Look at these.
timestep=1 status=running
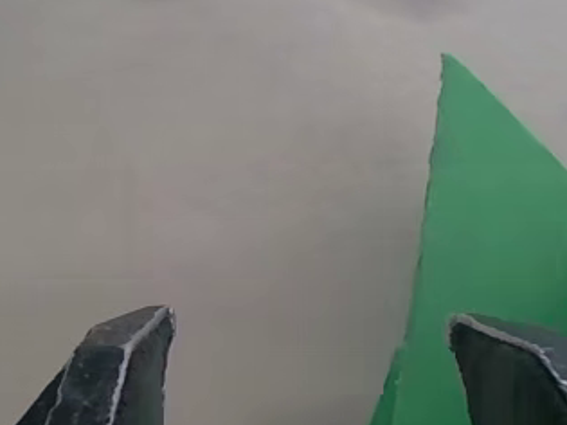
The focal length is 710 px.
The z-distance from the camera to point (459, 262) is 14 cm.
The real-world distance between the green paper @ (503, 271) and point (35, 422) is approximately 10 cm.
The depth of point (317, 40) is 18 cm.
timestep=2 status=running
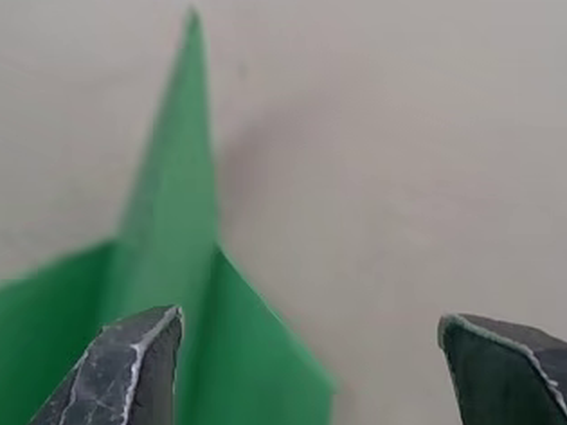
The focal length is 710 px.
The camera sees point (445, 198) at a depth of 16 cm.
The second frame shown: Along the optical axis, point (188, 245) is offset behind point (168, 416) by 6 cm.
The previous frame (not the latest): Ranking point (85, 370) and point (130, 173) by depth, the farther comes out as point (130, 173).
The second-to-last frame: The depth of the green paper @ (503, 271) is 14 cm.
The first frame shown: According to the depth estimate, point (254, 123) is 17 cm from the camera.
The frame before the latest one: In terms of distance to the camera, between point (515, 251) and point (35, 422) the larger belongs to point (515, 251).
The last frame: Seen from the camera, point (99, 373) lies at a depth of 7 cm.
